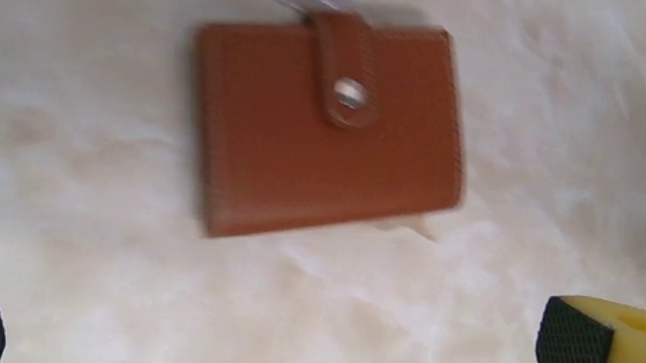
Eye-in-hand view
Seen from the wrist camera, the leather strap is offset from the fingertips by 2.7 cm to the right.
Ignoring sideways offset, the leather strap is ahead of the fingertips along the gripper's pointing direction by 12.4 cm.
